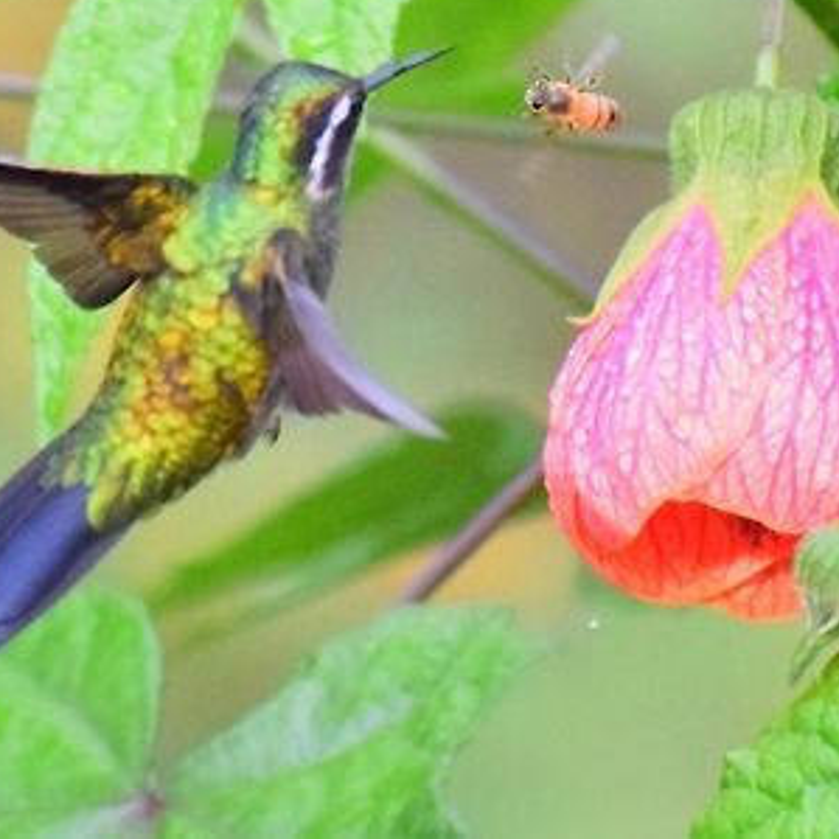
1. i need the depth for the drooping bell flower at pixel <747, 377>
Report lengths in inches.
22.1 in
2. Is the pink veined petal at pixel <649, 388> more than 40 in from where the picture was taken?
no
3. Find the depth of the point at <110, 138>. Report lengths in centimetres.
63.0 cm
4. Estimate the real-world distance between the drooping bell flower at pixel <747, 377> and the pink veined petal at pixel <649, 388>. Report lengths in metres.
0.012 m
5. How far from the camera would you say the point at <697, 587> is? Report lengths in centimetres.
57.9 cm
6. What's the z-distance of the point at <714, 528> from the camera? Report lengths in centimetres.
57.9 cm
